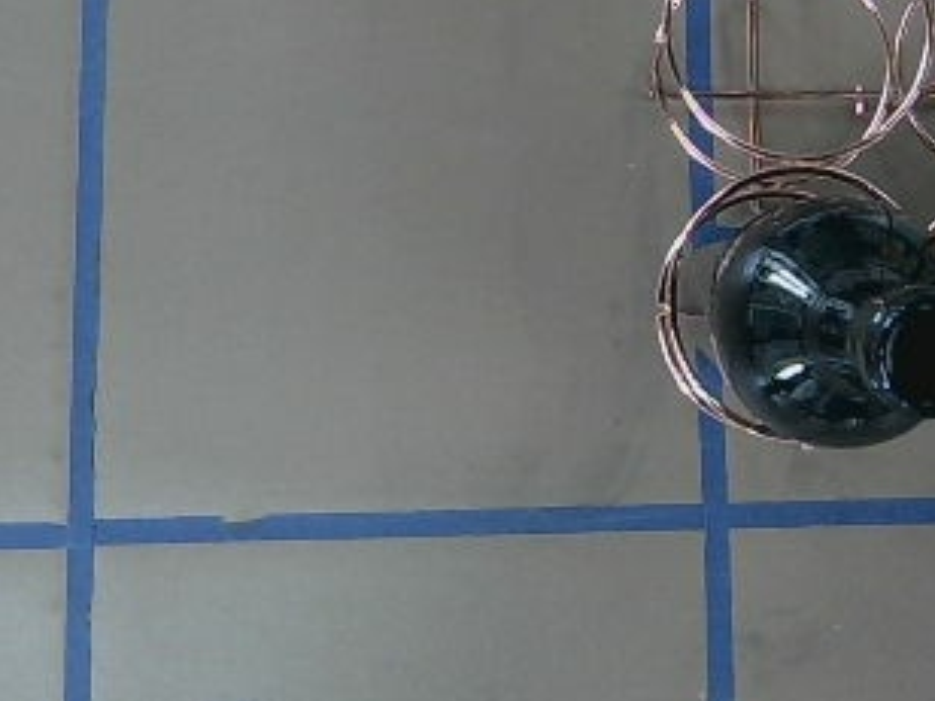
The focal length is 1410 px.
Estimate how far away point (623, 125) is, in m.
0.563
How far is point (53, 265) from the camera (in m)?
0.556
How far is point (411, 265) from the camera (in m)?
0.556
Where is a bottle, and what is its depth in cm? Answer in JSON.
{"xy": [851, 335], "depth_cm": 33.1}
